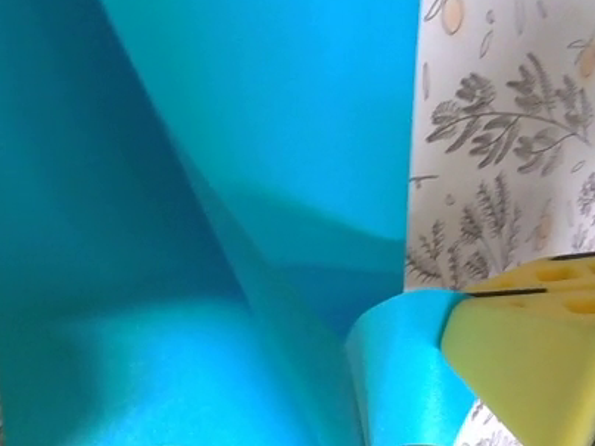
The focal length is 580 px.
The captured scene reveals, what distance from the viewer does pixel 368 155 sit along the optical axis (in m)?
0.136

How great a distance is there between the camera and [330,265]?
0.134 meters

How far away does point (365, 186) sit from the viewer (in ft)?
0.450

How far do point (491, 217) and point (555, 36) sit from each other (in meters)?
0.062

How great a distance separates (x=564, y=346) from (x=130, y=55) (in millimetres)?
96

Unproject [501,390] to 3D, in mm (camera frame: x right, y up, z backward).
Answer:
(45, -37, -124)

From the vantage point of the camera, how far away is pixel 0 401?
86 millimetres

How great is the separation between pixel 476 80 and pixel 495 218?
4.7 cm

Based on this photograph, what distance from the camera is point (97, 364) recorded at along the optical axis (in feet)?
0.317

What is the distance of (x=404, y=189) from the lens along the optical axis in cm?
14.8

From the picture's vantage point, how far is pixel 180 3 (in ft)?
0.314

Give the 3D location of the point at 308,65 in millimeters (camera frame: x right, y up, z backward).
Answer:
(2, 31, -118)

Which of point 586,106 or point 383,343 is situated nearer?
point 383,343

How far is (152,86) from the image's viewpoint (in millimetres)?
95

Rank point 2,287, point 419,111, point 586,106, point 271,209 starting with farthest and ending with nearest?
point 586,106, point 419,111, point 271,209, point 2,287

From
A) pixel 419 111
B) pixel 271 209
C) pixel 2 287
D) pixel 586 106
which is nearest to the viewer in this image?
pixel 2 287

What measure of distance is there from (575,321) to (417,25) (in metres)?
0.076

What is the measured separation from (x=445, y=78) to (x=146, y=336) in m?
0.100

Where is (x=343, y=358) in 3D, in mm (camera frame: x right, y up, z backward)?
(12, -34, -142)

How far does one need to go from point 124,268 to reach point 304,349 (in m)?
0.051

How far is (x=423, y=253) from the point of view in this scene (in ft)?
0.527

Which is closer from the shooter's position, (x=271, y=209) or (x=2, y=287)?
(x=2, y=287)

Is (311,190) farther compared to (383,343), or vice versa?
(383,343)
